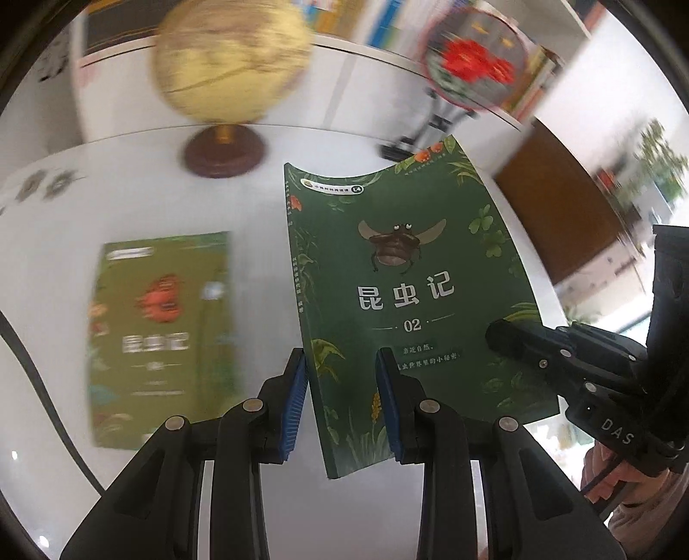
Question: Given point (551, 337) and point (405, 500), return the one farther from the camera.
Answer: Point (405, 500)

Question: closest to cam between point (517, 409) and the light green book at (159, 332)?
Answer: Point (517, 409)

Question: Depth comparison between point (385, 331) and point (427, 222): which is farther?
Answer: Point (427, 222)

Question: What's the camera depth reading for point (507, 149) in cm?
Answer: Roughly 55.2 cm

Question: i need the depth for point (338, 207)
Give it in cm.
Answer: Roughly 20.4 cm

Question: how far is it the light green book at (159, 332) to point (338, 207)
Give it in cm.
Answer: Roughly 19.9 cm

